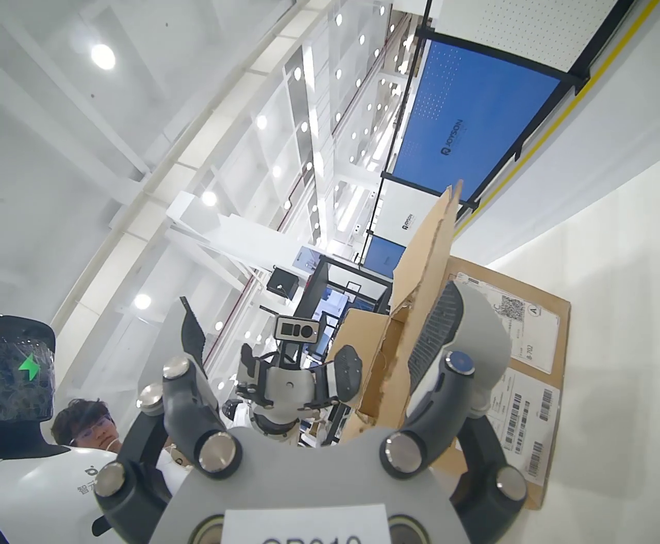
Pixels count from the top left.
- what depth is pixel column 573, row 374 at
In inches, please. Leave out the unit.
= 9.7
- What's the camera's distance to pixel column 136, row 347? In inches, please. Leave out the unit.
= 154.1
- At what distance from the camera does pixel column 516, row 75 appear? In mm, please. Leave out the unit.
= 1671
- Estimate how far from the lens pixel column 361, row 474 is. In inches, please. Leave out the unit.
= 2.1
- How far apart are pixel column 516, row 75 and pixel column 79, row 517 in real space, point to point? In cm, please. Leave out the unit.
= 283.5
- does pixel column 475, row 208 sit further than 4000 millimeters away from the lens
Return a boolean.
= false
